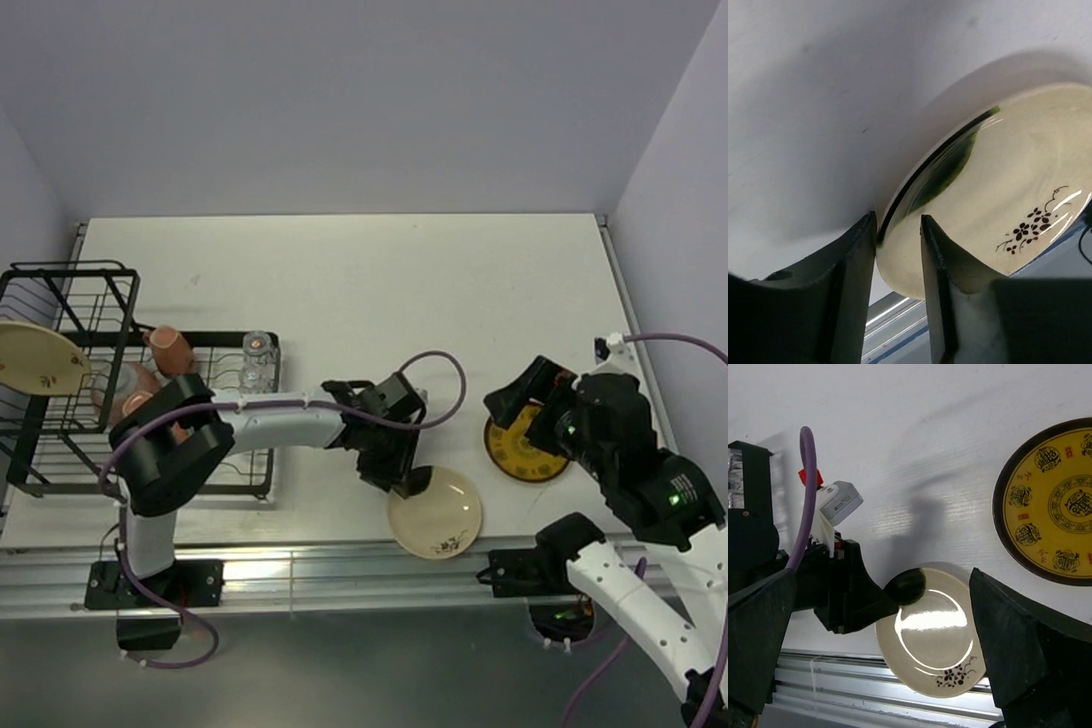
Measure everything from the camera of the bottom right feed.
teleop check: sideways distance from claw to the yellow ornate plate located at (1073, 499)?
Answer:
right 0.176 meters
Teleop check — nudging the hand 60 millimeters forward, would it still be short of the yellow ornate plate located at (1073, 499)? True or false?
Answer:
true
